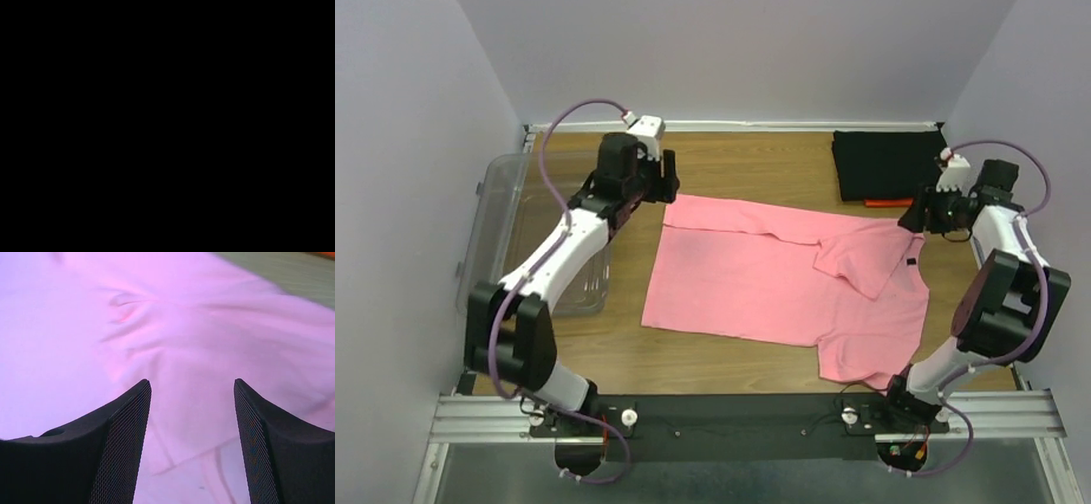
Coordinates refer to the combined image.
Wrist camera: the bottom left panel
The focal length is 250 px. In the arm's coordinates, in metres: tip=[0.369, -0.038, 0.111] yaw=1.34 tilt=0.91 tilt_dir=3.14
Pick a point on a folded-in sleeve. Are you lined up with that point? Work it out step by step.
Folded-in sleeve: at (205, 325)
Where the gripper would land if lowered vertically: (222, 373)
Gap right in the picture: about -0.016 m
Gap up in the picture: about 0.045 m
Picture right, in the arm's axes = (cos(yaw), sin(yaw)) = (cos(1.34), sin(1.34)) = (0.229, 0.973)
Picture up, in the arm's axes = (-sin(yaw), cos(yaw)) = (-0.973, 0.229)
Move = gap right * picture right + gap up * picture up = -0.016 * (0.229, 0.973) + 0.045 * (-0.973, 0.229) = (-0.047, -0.005) m
New position = tip + move = (0.369, -0.038) + (-0.047, -0.005) = (0.322, -0.043) m
Length of the move = sqrt((-0.047)^2 + (-0.005)^2) = 0.047 m
Lined up (within 0.02 m)? 0.047 >= 0.02, so no
